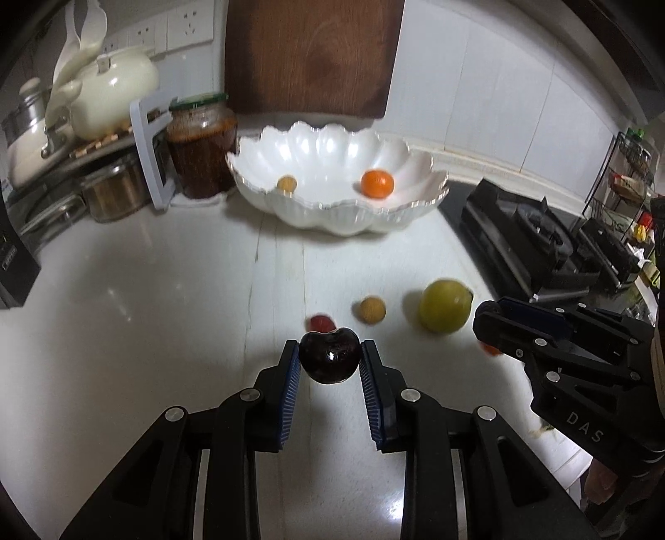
The surface at [241, 276] has a depth from the camera of 23.7 centimeters.
In camera coordinates, the surface at [305, 124] has a depth of 37.5 centimeters.
The surface at [385, 149] appears at a camera distance of 38.2 centimeters.
The depth at the surface at [225, 443] is 5.2 centimeters.
Relative to the camera, the surface at [368, 347] sits at a depth of 11.0 centimeters.
The surface at [432, 220] is farther from the camera than the surface at [139, 361] by 16.7 centimeters.
The real-world distance between the surface at [432, 220] and the surface at [139, 361] is approximately 38.2 centimeters.
